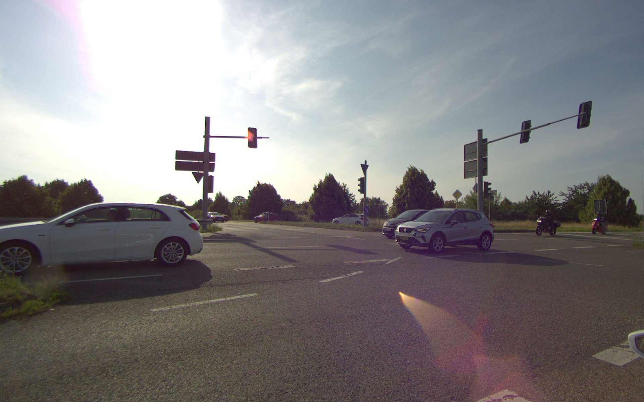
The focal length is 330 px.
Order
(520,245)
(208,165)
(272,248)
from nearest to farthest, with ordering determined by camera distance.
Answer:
(272,248), (520,245), (208,165)

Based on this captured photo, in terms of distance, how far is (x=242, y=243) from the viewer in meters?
12.2

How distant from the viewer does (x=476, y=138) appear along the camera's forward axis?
24.8 metres

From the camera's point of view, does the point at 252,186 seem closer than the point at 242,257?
No

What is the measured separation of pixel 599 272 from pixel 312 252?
751 cm

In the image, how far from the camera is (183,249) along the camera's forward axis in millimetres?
7787

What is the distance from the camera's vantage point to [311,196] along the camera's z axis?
52.6 metres

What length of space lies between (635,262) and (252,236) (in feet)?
44.9

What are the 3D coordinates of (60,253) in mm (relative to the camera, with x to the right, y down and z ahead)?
(-5338, 978, 6671)

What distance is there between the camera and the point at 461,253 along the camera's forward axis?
1096 centimetres

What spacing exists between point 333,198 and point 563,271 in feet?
143

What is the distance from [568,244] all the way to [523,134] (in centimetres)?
954

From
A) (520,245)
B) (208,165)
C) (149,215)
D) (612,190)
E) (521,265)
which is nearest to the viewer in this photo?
(149,215)

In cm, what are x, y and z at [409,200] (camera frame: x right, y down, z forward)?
(1061, -34, 4146)

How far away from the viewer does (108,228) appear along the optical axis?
276 inches

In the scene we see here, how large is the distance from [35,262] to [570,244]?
18.7 metres

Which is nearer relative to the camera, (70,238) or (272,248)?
(70,238)

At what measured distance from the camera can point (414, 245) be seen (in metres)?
12.7

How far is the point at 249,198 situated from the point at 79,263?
55.1m

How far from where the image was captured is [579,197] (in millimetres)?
61252

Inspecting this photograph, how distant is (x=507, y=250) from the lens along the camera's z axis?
11.9m

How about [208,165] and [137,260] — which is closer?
[137,260]

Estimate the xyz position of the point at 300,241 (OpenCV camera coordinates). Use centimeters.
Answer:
(-96, 146, 1323)
